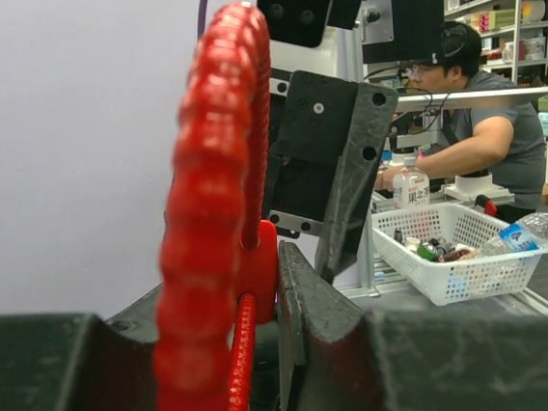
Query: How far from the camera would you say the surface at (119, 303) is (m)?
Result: Approximately 0.889m
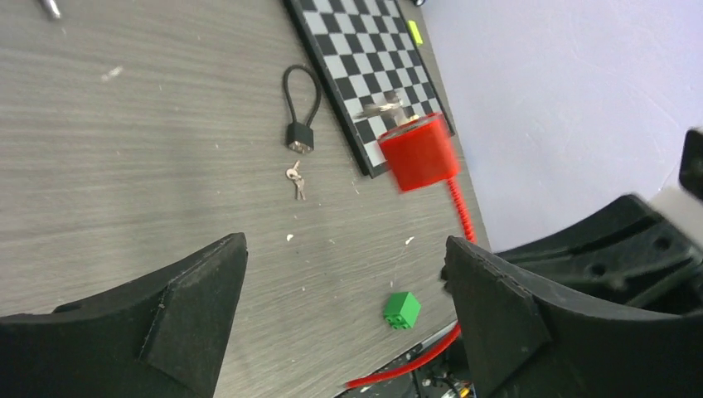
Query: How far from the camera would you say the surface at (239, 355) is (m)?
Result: Approximately 0.348m
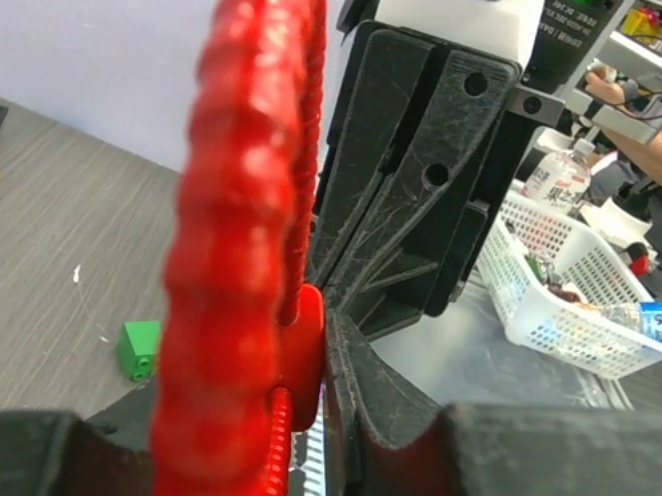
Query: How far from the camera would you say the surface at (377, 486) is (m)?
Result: Approximately 0.056m
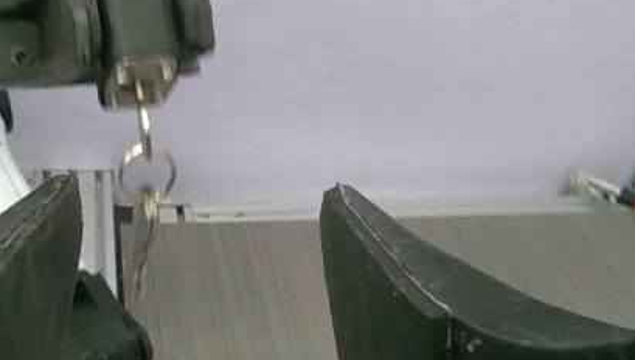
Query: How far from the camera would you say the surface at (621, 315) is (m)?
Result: Approximately 0.764m
